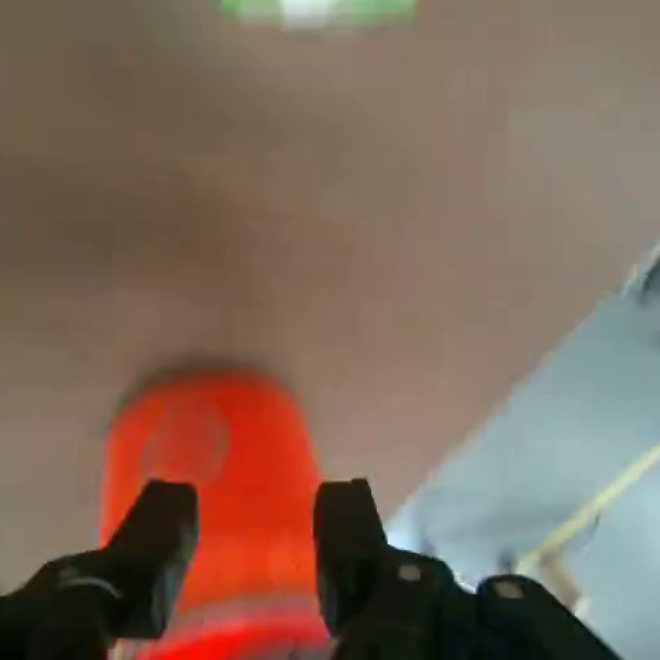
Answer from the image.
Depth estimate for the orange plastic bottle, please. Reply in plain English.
It's about 38.3 cm away.
